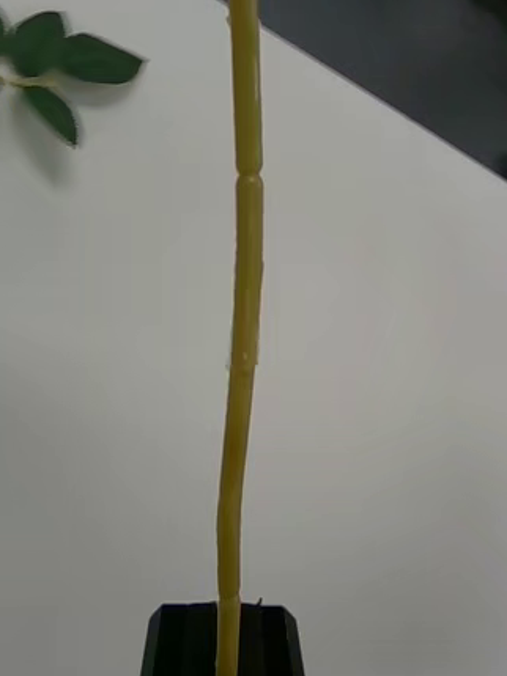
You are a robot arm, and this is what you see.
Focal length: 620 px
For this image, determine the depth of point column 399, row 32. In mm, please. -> Depth: 2013 millimetres.
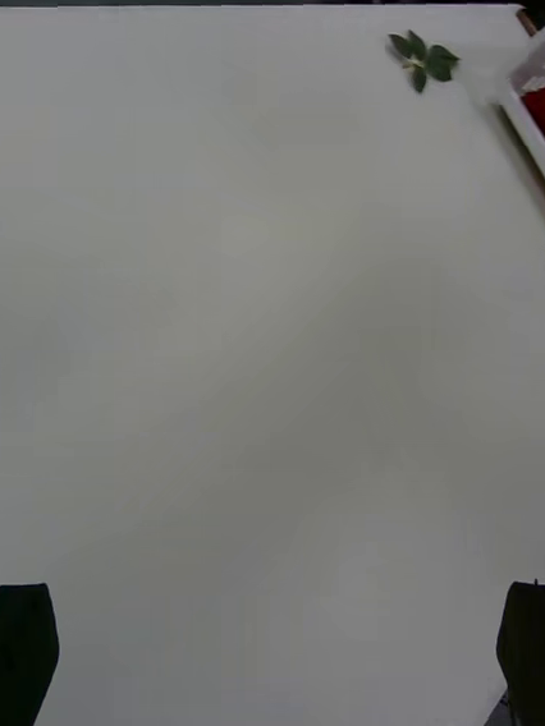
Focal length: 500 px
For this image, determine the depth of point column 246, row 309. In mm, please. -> Depth: 436 millimetres.
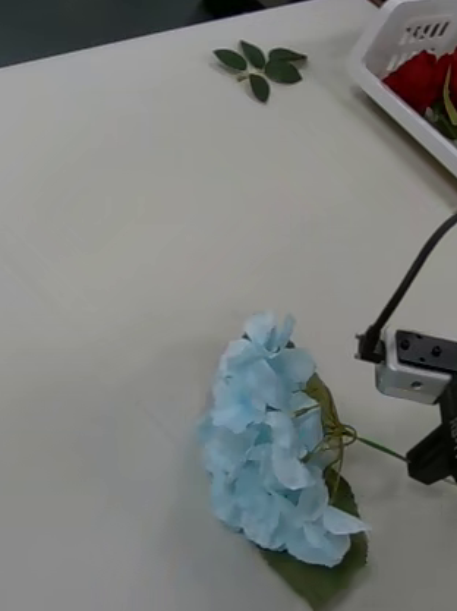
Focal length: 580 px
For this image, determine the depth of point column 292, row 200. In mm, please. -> Depth: 598 millimetres.
